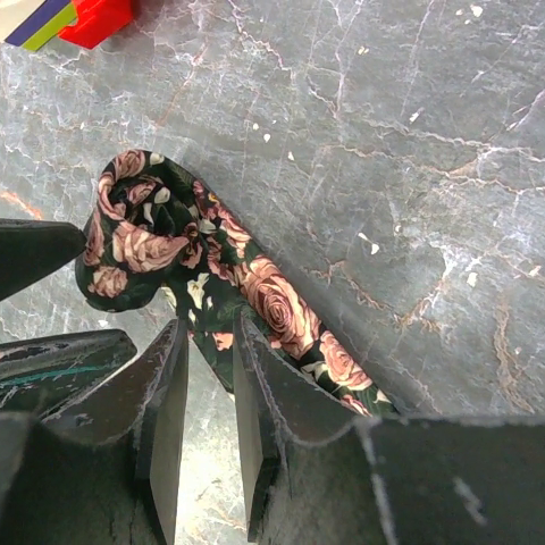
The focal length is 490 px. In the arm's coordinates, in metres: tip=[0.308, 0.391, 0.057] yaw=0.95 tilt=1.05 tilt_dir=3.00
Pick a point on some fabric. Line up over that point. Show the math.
Fabric: at (172, 244)
Spot straight below the gripper: (277, 319)
Error right in the image ≈ -0.028 m
Error up in the image ≈ 0.027 m
Image right, in the arm's axes = (cos(yaw), sin(yaw)) = (cos(0.95), sin(0.95)) = (0.582, 0.813)
Image up, in the arm's axes = (-sin(yaw), cos(yaw)) = (-0.813, 0.582)
Move = error right × image right + error up × image up = -0.028 × (0.582, 0.813) + 0.027 × (-0.813, 0.582) = (-0.038, -0.007) m
Goal = tip + move = (0.308, 0.391) + (-0.038, -0.007) = (0.270, 0.384) m
Distance to move = √((-0.038)² + (-0.007)²) = 0.039 m
Lined up already (within 0.02 m)? 0.039 ≥ 0.02, so no
